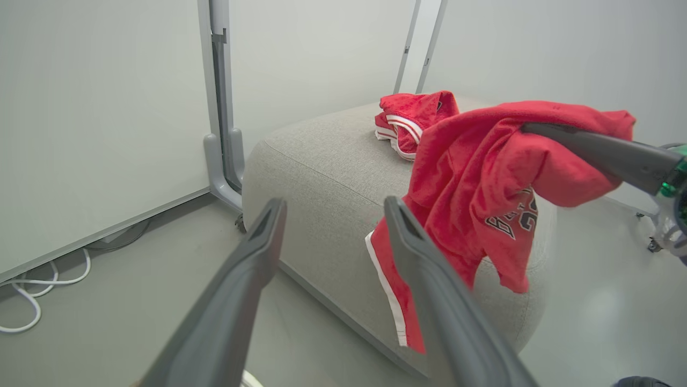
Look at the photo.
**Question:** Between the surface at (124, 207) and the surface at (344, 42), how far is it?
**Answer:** 89.4cm.

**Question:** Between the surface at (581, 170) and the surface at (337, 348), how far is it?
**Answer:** 53.2cm.

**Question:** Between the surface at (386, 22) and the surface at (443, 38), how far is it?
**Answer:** 32.9cm.

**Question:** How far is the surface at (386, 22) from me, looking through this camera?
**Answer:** 116.2cm.

